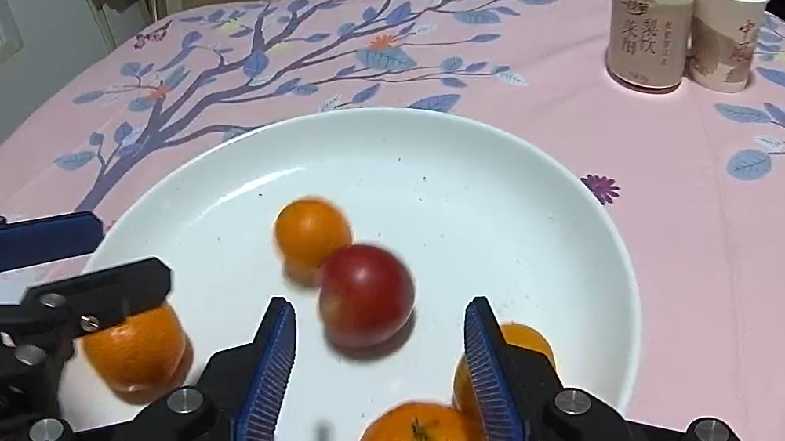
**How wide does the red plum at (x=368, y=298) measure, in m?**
0.039

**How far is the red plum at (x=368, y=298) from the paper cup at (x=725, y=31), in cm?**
32.2

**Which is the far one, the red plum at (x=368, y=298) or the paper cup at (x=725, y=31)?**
paper cup

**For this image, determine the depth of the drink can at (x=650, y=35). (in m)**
0.298

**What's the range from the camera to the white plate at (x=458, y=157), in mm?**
266

